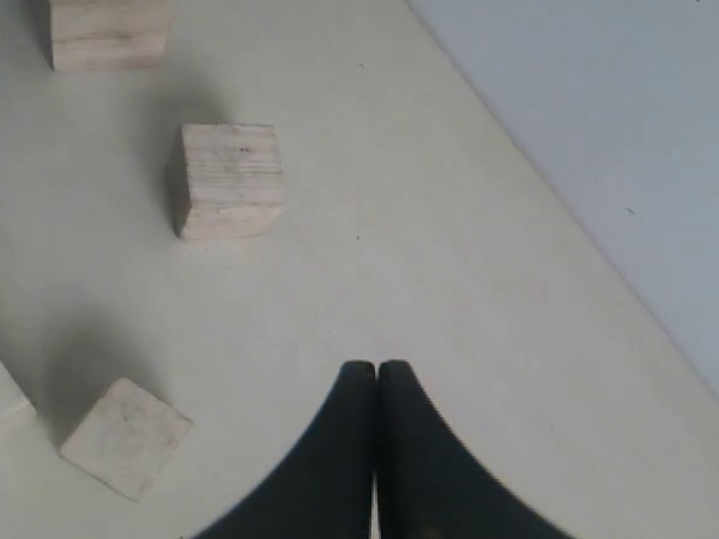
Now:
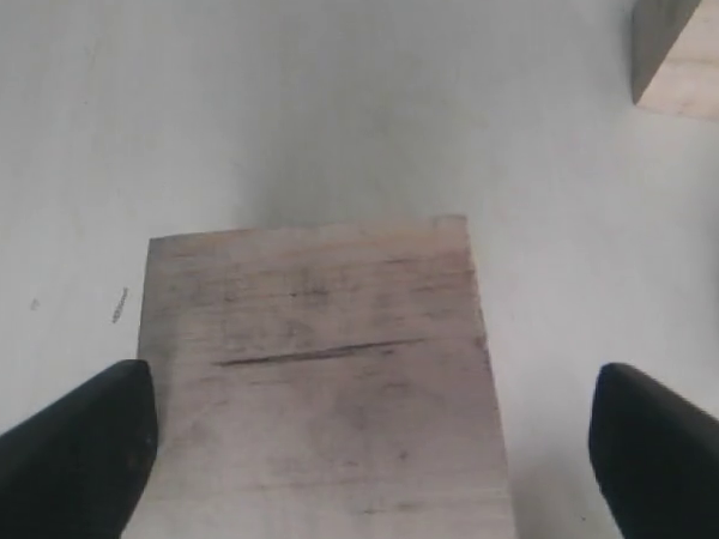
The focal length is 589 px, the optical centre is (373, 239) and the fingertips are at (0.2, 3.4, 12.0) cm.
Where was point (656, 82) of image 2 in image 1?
[56, 55]
